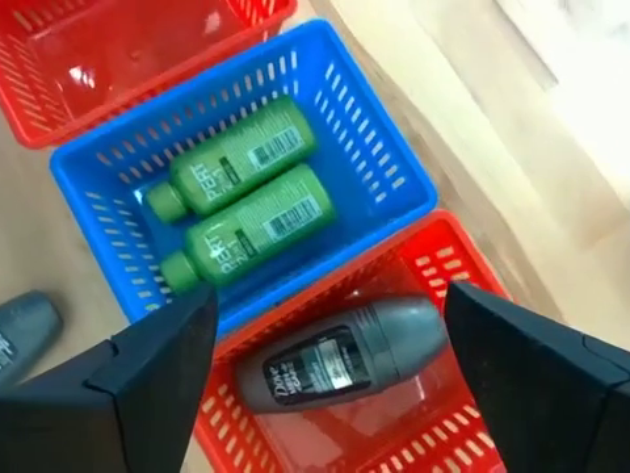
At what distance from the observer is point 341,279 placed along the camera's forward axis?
0.197 m

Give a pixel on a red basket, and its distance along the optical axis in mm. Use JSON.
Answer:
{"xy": [460, 407], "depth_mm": 241}

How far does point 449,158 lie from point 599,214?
10.1cm

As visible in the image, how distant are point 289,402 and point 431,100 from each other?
0.201 m

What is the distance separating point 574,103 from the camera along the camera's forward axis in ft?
0.927

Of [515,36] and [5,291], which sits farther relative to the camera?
[515,36]

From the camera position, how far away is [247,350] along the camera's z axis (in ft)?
0.725

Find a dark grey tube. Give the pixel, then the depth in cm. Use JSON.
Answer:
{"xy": [341, 355], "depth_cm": 20.7}

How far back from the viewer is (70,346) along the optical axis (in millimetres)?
237

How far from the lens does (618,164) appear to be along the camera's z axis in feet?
0.912

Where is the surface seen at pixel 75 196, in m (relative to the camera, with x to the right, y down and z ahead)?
(-0.110, -0.018, 0.191)

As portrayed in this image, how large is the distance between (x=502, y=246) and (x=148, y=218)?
213mm

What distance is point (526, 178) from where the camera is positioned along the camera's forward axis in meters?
0.273

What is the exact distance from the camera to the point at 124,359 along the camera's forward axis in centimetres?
6.6

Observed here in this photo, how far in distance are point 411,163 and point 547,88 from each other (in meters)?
0.145

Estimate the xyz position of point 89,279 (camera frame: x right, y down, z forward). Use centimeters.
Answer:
(-13.1, 2.5, 24.3)

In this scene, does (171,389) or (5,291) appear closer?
(171,389)

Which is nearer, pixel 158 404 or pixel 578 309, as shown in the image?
pixel 158 404

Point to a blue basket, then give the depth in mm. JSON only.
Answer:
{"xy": [394, 171], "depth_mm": 223}

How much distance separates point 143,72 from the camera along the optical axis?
0.262m
